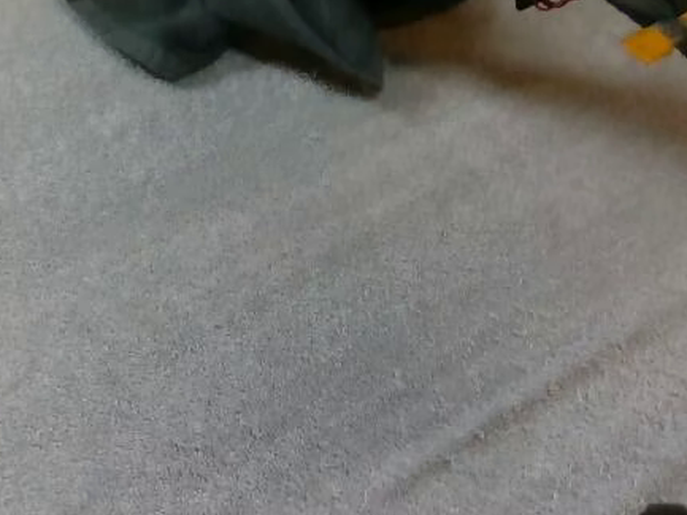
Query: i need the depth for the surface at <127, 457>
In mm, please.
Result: 415 millimeters or so.
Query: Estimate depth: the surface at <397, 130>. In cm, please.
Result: Roughly 59.4 centimeters from the viewpoint.
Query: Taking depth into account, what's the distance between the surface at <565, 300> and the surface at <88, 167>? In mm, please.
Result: 268 millimeters or so.
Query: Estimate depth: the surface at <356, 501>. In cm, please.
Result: Roughly 41.4 centimeters from the viewpoint.
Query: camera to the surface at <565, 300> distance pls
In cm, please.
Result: About 51.6 centimeters.
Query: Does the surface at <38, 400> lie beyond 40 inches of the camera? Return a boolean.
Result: false
